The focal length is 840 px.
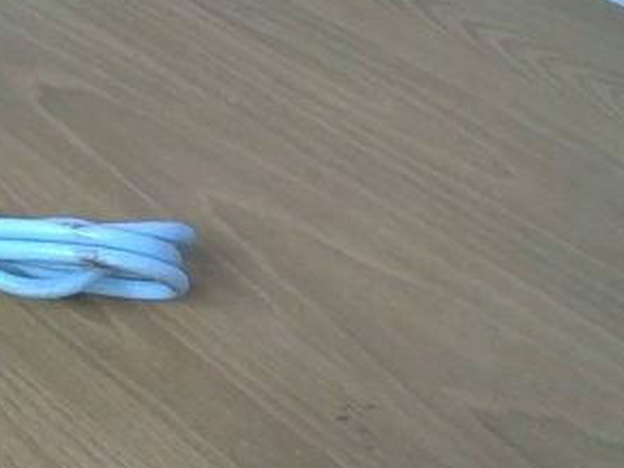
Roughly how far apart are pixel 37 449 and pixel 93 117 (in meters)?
0.164

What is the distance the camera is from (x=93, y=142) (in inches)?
14.47

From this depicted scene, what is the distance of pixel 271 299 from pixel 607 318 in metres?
0.125

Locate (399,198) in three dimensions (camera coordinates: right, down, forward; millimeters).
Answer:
(35, -14, 356)

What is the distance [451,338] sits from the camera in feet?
1.028

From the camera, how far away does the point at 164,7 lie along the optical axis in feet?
1.414

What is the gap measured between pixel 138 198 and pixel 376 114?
11.4cm

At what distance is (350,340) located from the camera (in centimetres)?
31.0

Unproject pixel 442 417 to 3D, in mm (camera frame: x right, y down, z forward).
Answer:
(45, 64, 292)

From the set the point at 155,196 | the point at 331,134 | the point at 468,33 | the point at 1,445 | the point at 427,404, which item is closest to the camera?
the point at 1,445

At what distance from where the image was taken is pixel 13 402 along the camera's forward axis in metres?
0.284

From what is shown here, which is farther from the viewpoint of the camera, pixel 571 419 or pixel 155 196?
pixel 155 196

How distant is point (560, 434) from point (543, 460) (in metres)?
0.012

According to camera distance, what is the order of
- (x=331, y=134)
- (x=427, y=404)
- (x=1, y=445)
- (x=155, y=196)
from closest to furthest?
(x=1, y=445) < (x=427, y=404) < (x=155, y=196) < (x=331, y=134)

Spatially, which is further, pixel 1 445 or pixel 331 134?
pixel 331 134

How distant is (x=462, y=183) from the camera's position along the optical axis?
0.363 meters

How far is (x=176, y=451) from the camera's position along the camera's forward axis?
277 mm

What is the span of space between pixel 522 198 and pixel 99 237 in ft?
0.583

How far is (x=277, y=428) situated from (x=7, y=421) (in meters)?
0.095

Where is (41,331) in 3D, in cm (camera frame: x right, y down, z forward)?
(-10.1, 3.6, 30.4)

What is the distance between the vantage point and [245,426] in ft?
0.935

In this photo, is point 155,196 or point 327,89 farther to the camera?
point 327,89

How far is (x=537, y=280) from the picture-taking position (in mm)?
333
